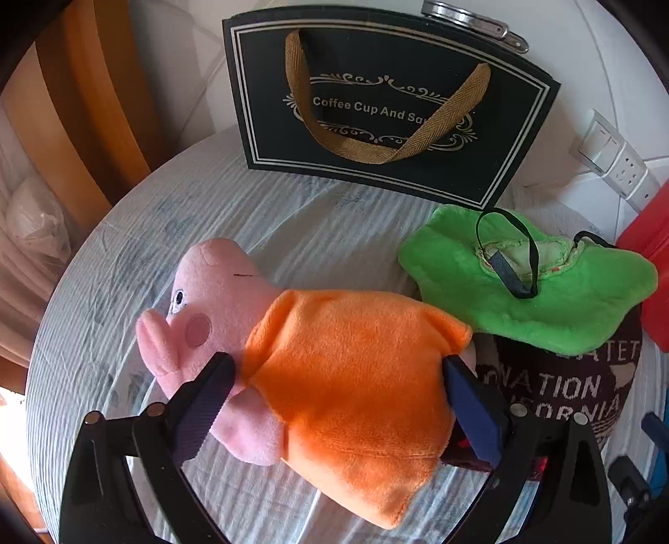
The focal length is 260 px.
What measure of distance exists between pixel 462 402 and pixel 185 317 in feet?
0.436

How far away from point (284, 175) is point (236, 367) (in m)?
0.218

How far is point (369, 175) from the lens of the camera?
239 mm

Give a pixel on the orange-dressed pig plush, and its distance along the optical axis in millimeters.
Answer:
(317, 368), 99 millimeters

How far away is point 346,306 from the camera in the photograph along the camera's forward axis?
0.372 feet

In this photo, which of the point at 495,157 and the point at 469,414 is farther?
the point at 495,157

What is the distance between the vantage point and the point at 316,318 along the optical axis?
0.360 feet

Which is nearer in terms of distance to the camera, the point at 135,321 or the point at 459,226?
the point at 135,321

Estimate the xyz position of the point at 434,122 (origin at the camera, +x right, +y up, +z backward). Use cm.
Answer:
(7.6, 12.0, -15.5)

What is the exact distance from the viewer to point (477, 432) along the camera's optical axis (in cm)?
6.8

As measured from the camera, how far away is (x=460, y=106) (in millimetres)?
137

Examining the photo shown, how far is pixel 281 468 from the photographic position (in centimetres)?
13.4

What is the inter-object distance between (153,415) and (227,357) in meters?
0.043

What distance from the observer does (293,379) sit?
0.098 m

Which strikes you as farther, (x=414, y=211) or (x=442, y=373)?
(x=414, y=211)

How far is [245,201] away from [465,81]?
0.226m

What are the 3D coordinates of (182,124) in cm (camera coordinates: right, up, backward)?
(-26.2, 27.5, -32.6)

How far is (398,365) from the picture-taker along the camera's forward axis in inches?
3.85
